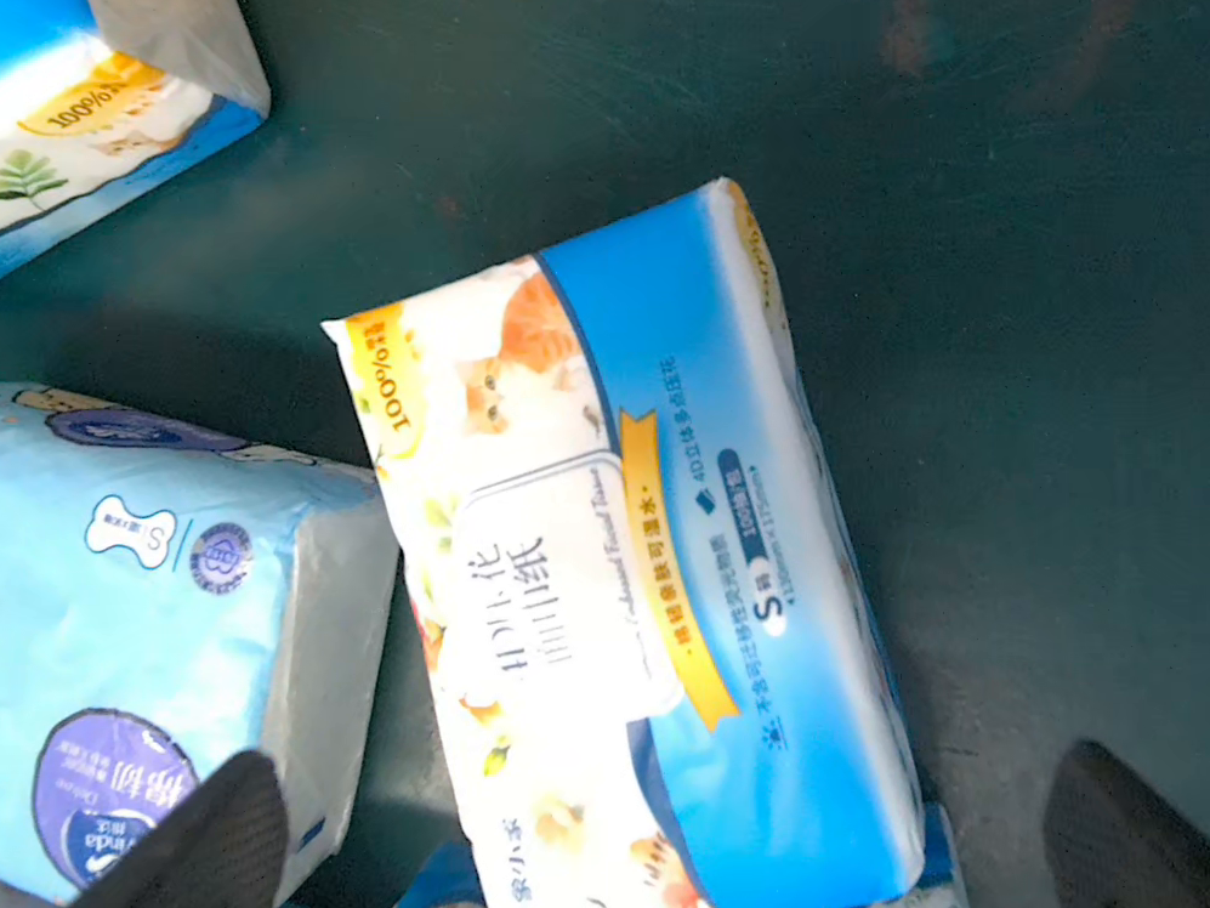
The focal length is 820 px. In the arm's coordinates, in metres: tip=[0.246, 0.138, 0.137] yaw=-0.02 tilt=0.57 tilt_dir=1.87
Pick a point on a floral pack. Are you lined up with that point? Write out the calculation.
Floral pack: pixel (642, 561)
Going straight down, the gripper lands at: (712, 660)
Offset right in the picture ≈ -0.013 m
Offset up in the picture ≈ 0.017 m
Picture right, in the arm's axes = (cos(yaw), sin(yaw)) = (cos(-0.02), sin(-0.02)) = (1.000, -0.020)
Picture up, in the arm's axes = (-sin(yaw), cos(yaw)) = (0.020, 1.000)
Move = offset right * picture right + offset up * picture up = -0.013 * (1.000, -0.020) + 0.017 * (0.020, 1.000) = (-0.013, 0.017) m
New position = tip + move = (0.246, 0.138) + (-0.013, 0.017) = (0.233, 0.155) m
Distance to move = sqrt((-0.013)^2 + 0.017^2) = 0.021 m
Lined up (within 0.02 m)? 0.021 >= 0.02, so no
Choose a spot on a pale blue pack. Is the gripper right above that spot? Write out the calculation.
Pale blue pack: pixel (38, 613)
Going straight down, the gripper lands at: (712, 660)
Offset right in the picture ≈ -0.161 m
Offset up in the picture ≈ -0.003 m
Picture right, in the arm's axes = (cos(yaw), sin(yaw)) = (cos(-0.02), sin(-0.02)) = (1.000, -0.020)
Picture up, in the arm's axes = (-sin(yaw), cos(yaw)) = (0.020, 1.000)
Move = offset right * picture right + offset up * picture up = -0.161 * (1.000, -0.020) + (-0.003) * (0.020, 1.000) = (-0.161, 0.000) m
New position = tip + move = (0.246, 0.138) + (-0.161, 0.000) = (0.085, 0.138) m
Distance to move = sqrt((-0.161)^2 + 0.000^2) = 0.161 m
Lined up (within 0.02 m)? 0.161 >= 0.02, so no
